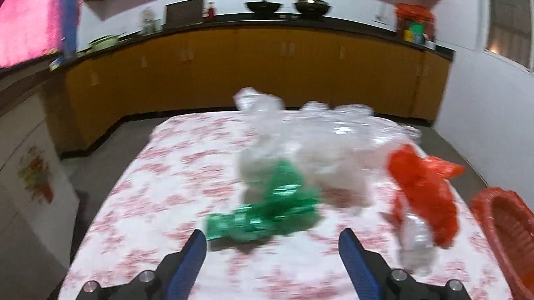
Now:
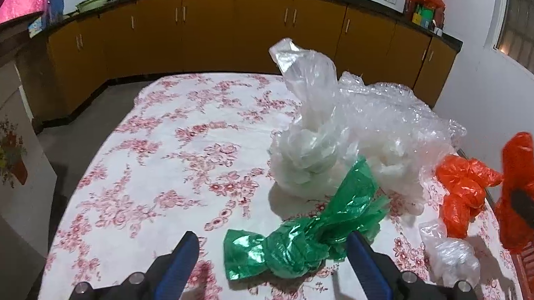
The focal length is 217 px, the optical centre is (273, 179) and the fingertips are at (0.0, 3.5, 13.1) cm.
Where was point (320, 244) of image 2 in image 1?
[266, 220]
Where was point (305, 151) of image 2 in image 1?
[253, 160]
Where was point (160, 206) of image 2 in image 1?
[168, 204]
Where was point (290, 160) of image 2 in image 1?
[246, 167]
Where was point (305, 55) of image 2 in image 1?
[259, 98]
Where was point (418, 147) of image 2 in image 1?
[358, 151]
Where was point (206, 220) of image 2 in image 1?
[198, 211]
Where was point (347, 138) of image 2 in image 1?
[288, 150]
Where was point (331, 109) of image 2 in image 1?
[274, 133]
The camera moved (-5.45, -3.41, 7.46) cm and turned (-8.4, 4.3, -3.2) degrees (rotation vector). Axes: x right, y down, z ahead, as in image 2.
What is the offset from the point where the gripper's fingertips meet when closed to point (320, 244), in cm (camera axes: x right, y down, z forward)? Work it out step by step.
Same point in image 1: (266, 220)
Lens distortion: small
Corrected for the turn = (266, 220) rotated by (8.4, -4.3, 3.2) degrees = (248, 187)
Parallax in x = 248 − 320 = -72 px
Pixels from centre = 248 − 273 = -25 px
Depth = (focal length × move right − pixels from centre × move ahead) ÷ parallax = (217 × (-5.45) − (-25) × 7.46) ÷ (-72) = (-1182.65 − (-186.5)) ÷ (-72) = -996.15 ÷ (-72) = 13.8 cm
Right of the camera ≈ 3.1 cm
Down from the camera ≈ 4.4 cm
Offset = (right, down, depth) − fingertips = (3.1, 4.4, 13.8) − (0.0, 3.5, 13.1) = (3.1, 0.9, 0.7) cm
Would closing now pinch that exact spot? maybe
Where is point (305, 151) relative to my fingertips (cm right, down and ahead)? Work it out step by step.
Same point in image 1: (253, 160)
Lens distortion: small
Corrected for the turn = (253, 160) rotated by (8.4, -4.3, 3.2) degrees = (238, 125)
Parallax in x = 238 − 305 = -67 px
Pixels from centre = 238 − 273 = -35 px
Depth = (focal length × move right − pixels from centre × move ahead) ÷ parallax = (217 × (-5.45) − (-35) × 7.46) ÷ (-67) = (-1182.65 − (-261.1)) ÷ (-67) = -921.55 ÷ (-67) = 13.8 cm
Right of the camera = (x − centre x) × depth ÷ focal length = (305 − 273) × 13.8 ÷ 217 = 2.0 cm
Down from the camera = (y − centre y) × depth ÷ focal length = (151 − 179) × 13.8 ÷ 217 = -1.8 cm
Offset = (right, down, depth) − fingertips = (2.0, -1.8, 13.8) − (0.0, 3.5, 13.1) = (2.0, -5.3, 0.7) cm
Would closing now pinch that exact spot? no
